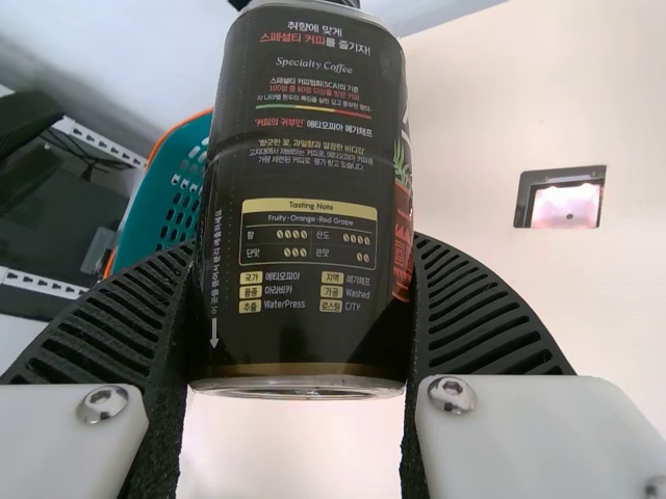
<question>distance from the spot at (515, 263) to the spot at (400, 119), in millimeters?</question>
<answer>Just about 258 millimeters.</answer>
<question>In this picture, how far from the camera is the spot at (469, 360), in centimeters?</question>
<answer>It's roughly 7.6 centimeters from the lens.</answer>
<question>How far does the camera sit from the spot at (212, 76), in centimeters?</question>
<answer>81.4 centimeters.</answer>
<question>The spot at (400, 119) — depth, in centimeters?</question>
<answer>That's 10.7 centimeters.</answer>
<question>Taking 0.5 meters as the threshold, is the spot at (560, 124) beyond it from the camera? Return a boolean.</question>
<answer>false</answer>
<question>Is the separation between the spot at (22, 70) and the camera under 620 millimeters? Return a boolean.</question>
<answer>false</answer>
